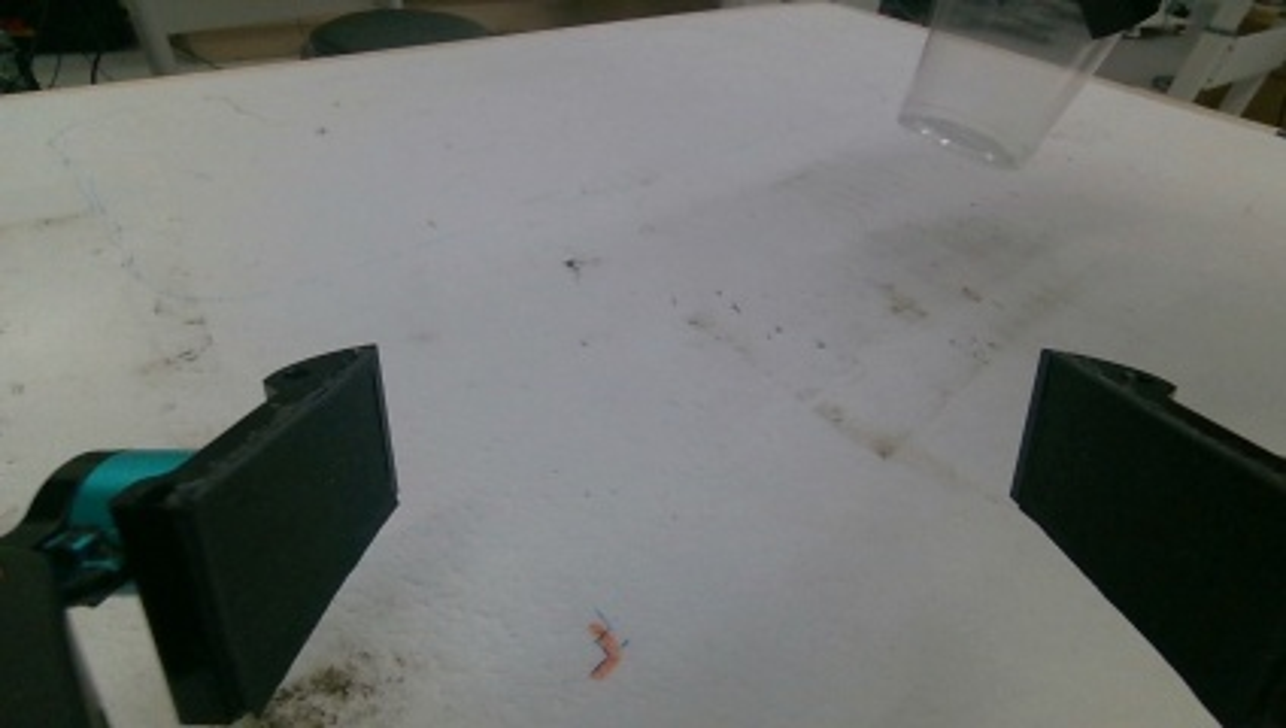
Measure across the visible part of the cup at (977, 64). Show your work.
Actual size ≈ 4.8 cm
Edges: (925, 47), (1072, 96)
Apparent size = √((1072 − 925)² + (96 − 47)²) = 155 px
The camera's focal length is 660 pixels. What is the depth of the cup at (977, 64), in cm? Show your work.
Distance from the camera = focal length × actual size ÷ apparent size = 660 × 4.8 ÷ 155 = 20.4 cm
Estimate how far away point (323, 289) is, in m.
0.203
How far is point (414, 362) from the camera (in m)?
0.182
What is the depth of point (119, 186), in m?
0.240
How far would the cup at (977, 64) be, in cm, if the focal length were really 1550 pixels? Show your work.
Distance from the camera = focal length × actual size ÷ apparent size = 1550 × 4.8 ÷ 155 = 48.0 cm
